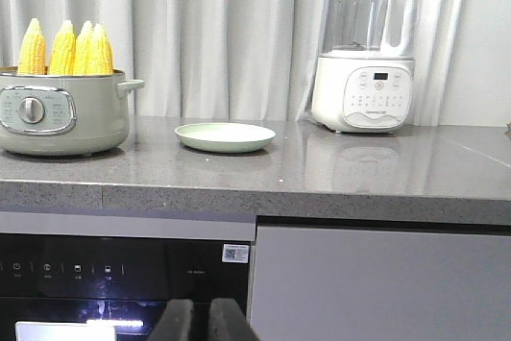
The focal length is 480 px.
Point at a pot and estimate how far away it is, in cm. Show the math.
Pixel: (37, 114)
Edge pixels: (53, 154), (56, 76)
Apparent size = sqrt((56 - 53)^2 + (154 - 76)^2) = 78 px
Physical size ≈ 12.4 cm
Distance = focal length * physical size / apparent size = 480 * 12.4 / 78 = 76.3 cm
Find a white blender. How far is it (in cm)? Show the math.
Pixel: (362, 90)
Edge pixels: (317, 62), (413, 67)
Apparent size = sqrt((413 - 317)^2 + (67 - 62)^2) = 96 px
Physical size ≈ 20.7 cm
Distance = focal length * physical size / apparent size = 480 * 20.7 / 96 = 103.5 cm
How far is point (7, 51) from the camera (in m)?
1.270
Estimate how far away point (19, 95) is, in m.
0.752
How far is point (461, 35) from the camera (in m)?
1.174
